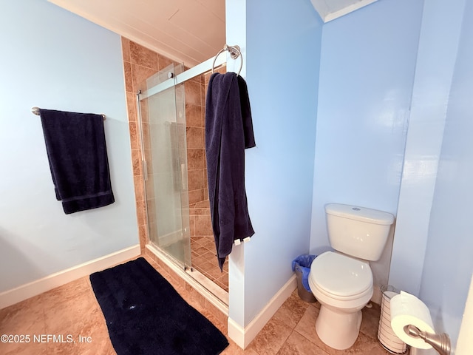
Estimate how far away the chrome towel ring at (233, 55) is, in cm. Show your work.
Edge pixels: (212, 61), (243, 61)
True size ≈ 15.2 cm
Apparent size = 243 − 212 = 31 px
Focal length ≈ 190 px
Depth = focal length × true size / apparent size = 190 × 15.2 / 31 = 93.2 cm
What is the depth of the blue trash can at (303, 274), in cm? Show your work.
Edge pixels: (306, 254), (306, 301)
True size ≈ 38.5 cm
Apparent size = 301 − 254 = 47 px
Depth = focal length × true size / apparent size = 190 × 38.5 / 47 = 155.6 cm
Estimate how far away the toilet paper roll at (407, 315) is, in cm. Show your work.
Edge pixels: (402, 291), (418, 349)
True size ≈ 15.2 cm
Apparent size = √((418 − 402)² + (349 − 291)²) = 60 px
Depth = focal length × true size / apparent size = 190 × 15.2 / 60 = 48.1 cm
